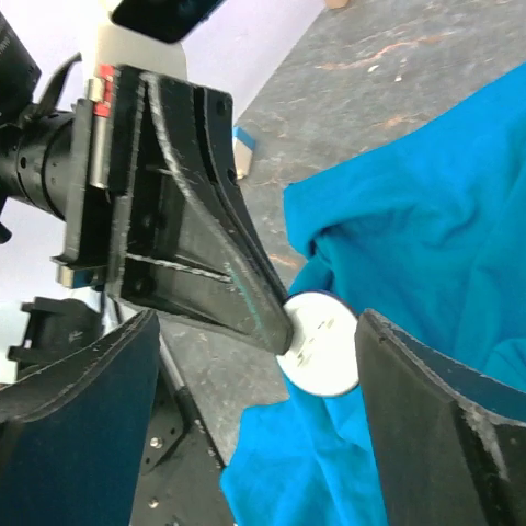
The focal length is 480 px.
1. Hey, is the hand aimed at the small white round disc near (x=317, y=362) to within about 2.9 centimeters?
no
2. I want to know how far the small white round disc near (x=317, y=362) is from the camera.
18.0 centimeters
